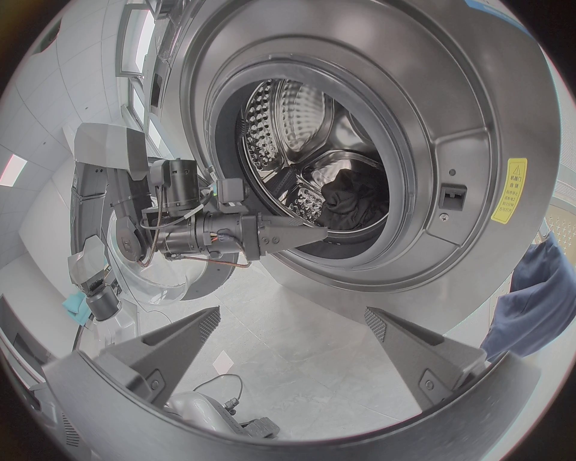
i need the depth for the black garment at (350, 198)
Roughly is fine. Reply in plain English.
Estimated at 38 cm.
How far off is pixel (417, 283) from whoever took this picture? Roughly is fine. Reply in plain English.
17 cm, roughly.
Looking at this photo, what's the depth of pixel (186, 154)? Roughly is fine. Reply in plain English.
About 31 cm from the camera.
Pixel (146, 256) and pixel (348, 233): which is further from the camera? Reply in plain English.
Probably pixel (348, 233).
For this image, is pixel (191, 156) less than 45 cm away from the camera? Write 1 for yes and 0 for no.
1
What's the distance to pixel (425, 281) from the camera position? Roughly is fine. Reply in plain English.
15 cm.
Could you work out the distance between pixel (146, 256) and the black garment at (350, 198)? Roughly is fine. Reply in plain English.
approx 43 cm
